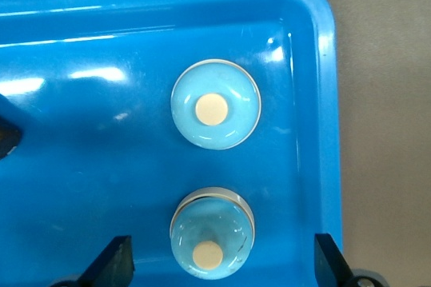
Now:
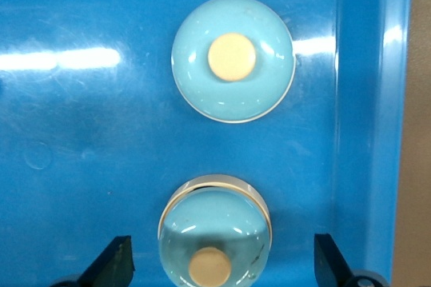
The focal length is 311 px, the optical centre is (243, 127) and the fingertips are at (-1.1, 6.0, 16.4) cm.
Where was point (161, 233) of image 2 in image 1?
[172, 233]
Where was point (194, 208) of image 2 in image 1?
[195, 213]
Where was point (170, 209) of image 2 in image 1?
[178, 215]
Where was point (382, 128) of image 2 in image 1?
[325, 150]
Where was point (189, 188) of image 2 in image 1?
[190, 198]
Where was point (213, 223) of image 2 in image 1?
[209, 223]
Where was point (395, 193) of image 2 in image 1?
[339, 193]
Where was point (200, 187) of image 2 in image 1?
[198, 198]
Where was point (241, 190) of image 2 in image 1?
[229, 198]
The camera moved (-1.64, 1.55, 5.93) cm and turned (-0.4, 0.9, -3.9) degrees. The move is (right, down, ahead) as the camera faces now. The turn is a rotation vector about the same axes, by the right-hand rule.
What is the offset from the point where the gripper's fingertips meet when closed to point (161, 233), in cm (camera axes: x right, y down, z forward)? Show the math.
In image 1: (172, 233)
Lens distortion: small
Without the rotation = (172, 233) rotated by (0.4, -0.9, 3.9) degrees = (160, 226)
Shift in y = 226 - 233 = -7 px, too small to triangulate
Estimated depth ~ 16.0 cm
Right of the camera = (x - centre x) * depth / focal length = (161 - 243) * 16.0 / 311 = -4.2 cm
Down from the camera = (y - centre y) * depth / focal length = (233 - 127) * 16.0 / 311 = 5.5 cm
Offset = (right, down, depth) - fingertips = (-4.2, 5.5, 16.0) - (-1.1, 6.0, 16.4) = (-3.1, -0.5, -0.4) cm
Between the fingers? maybe
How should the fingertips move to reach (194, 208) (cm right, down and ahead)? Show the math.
In image 1: (195, 213)
Lens distortion: small
Without the rotation = (195, 213) rotated by (0.4, -0.9, 3.9) degrees = (184, 207)
Shift in x = 184 - 194 = -10 px
Pixels from centre = 184 - 243 = -59 px
Depth = (focal length * move right - pixels from centre * move ahead) / shift = (311 * (-1.64) - (-59) * 5.93) / (-10) = (-510.04 - (-349.87)) / (-10) = -160.17 / (-10) = 16.0 cm
Right of the camera = (x - centre x) * depth / focal length = (194 - 243) * 16.0 / 311 = -2.5 cm
Down from the camera = (y - centre y) * depth / focal length = (208 - 127) * 16.0 / 311 = 4.2 cm
Offset = (right, down, depth) - fingertips = (-2.5, 4.2, 16.0) - (-1.1, 6.0, 16.4) = (-1.4, -1.8, -0.4) cm
Between the fingers? no
